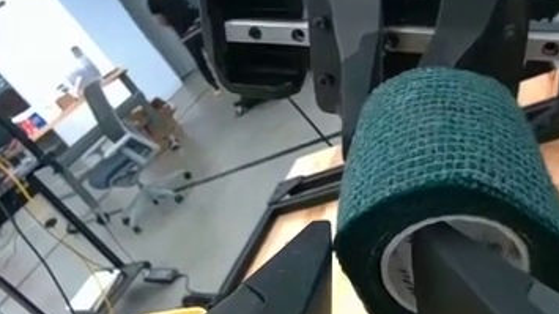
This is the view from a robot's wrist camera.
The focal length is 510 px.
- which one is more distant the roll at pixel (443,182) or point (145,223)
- Point (145,223)
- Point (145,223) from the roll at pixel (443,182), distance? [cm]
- Approximately 399.7 cm
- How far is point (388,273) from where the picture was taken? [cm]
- Approximately 11.0 cm
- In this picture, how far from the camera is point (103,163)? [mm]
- Approximately 3813 mm
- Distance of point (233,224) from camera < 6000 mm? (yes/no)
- Yes
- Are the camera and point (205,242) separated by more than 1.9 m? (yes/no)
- Yes
